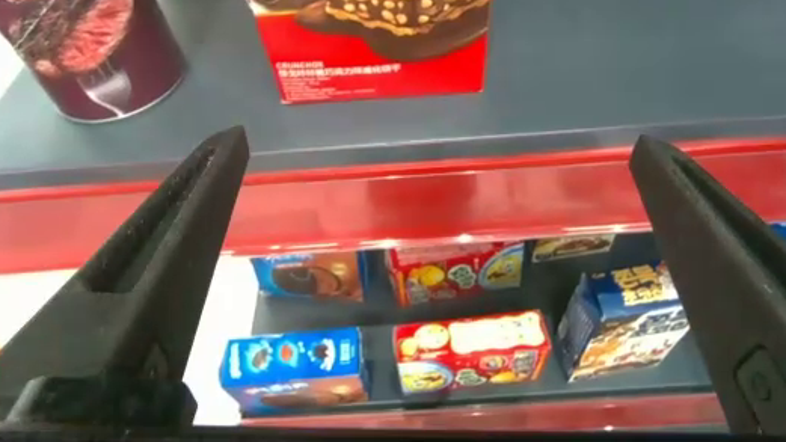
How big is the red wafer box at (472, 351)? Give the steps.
Real size: about 14.5 cm
Edge pixels: (397, 360), (550, 343)
Apparent size = sqrt((550 - 397)^2 + (360 - 343)^2) = 154 px
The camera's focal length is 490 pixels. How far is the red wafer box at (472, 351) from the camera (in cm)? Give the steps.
Depth = focal length * real size / apparent size = 490 * 14.5 / 154 = 46.1 cm
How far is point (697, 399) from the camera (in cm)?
49.6
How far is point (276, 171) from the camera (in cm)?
21.6
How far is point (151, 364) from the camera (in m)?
0.08
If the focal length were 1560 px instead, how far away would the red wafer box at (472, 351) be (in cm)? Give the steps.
Depth = focal length * real size / apparent size = 1560 * 14.5 / 154 = 146.9 cm
